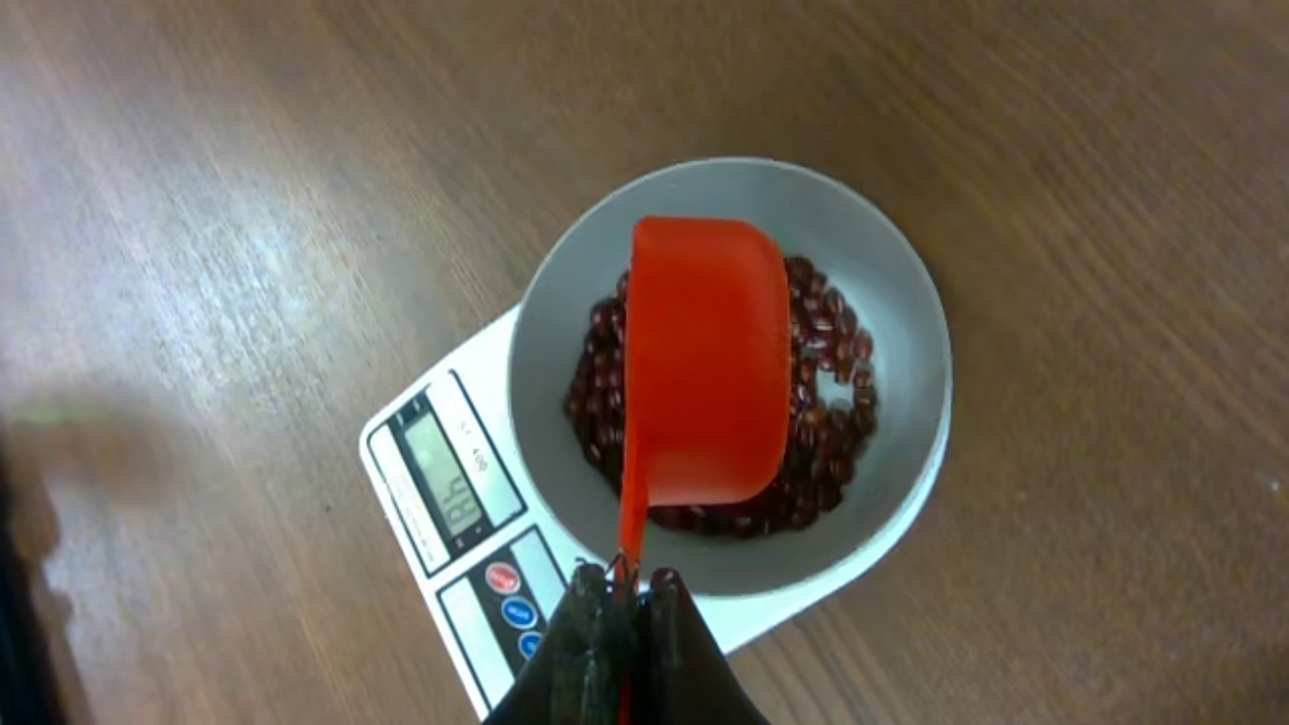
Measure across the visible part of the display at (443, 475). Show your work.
Actual size ≈ 4.9 cm
Edge pixels: (418, 421), (468, 527)
Apparent size = √((468 − 418)² + (527 − 421)²) = 117 px
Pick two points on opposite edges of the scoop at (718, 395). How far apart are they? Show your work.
Actual size ≈ 2.8 cm
Edge pixels: (625, 392), (789, 398)
Apparent size = √((789 − 625)² + (398 − 392)²) = 164 px
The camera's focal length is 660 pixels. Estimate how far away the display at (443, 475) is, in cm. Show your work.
Distance = focal length × actual size / apparent size = 660 × 4.9 / 117 = 27.6 cm
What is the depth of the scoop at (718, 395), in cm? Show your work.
Distance = focal length × actual size / apparent size = 660 × 2.8 / 164 = 11.3 cm
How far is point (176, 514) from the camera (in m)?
0.327
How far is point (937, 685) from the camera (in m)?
0.224
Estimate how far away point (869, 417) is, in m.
0.202
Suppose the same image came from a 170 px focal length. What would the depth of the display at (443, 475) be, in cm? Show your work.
Distance = focal length × actual size / apparent size = 170 × 4.9 / 117 = 7.1 cm
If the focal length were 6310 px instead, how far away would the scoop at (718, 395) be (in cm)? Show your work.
Distance = focal length × actual size / apparent size = 6310 × 2.8 / 164 = 107.7 cm
